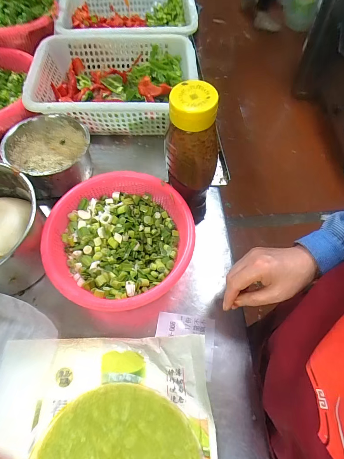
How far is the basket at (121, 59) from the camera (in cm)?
53.5
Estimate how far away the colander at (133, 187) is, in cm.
40.9
